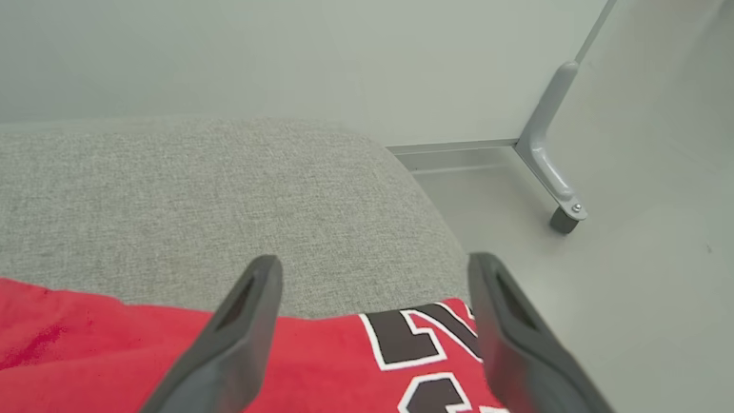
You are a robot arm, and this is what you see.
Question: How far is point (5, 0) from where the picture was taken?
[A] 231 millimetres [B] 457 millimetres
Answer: [B]

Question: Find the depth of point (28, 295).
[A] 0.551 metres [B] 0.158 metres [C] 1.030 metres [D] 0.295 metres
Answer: [B]

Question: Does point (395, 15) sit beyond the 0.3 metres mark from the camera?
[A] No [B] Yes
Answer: [B]

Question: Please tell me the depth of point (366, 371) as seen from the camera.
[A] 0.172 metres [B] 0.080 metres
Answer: [A]

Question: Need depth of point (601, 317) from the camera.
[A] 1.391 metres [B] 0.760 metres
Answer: [B]

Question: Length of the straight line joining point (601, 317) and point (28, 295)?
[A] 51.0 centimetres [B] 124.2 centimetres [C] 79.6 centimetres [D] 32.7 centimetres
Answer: [C]

